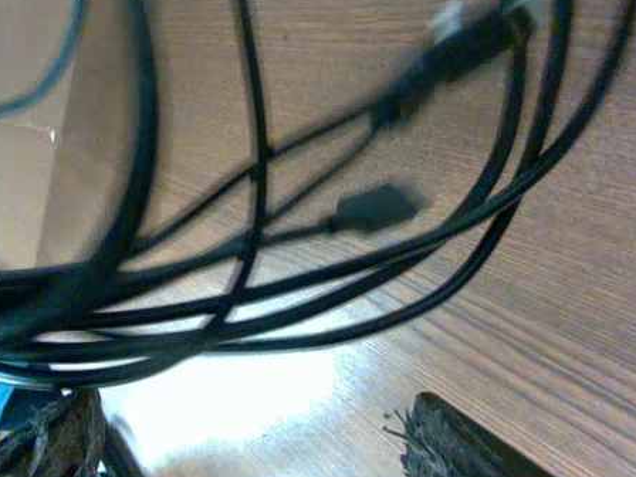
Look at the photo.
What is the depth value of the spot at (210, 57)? 0.483 meters
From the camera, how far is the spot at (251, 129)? 0.419 meters
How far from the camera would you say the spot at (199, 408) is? 0.428 meters
